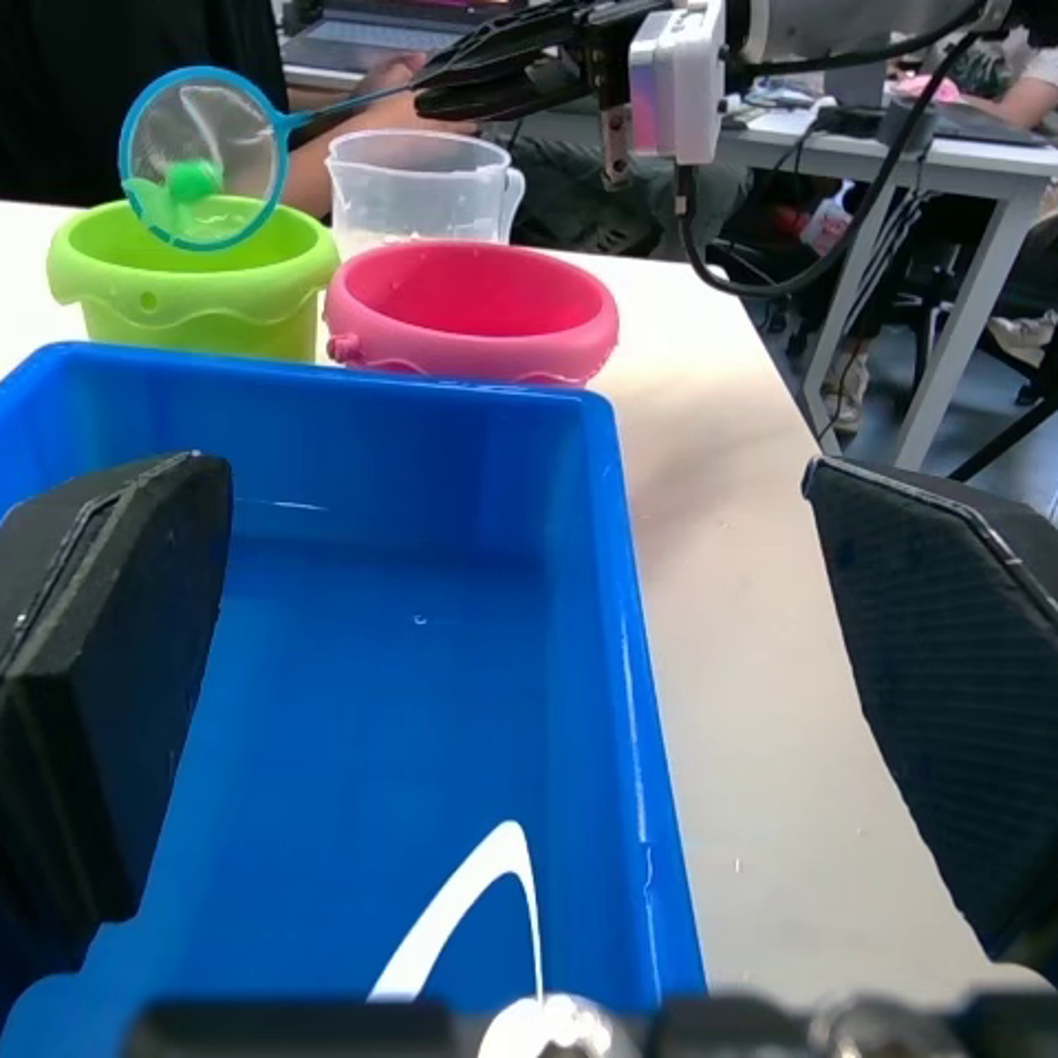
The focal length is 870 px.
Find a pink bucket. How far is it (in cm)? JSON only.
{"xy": [461, 309], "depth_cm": 36.9}
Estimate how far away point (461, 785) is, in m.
0.238
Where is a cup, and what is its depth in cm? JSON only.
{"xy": [461, 188], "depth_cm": 37.5}
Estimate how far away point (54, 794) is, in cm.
6.0
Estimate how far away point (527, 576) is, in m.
0.316
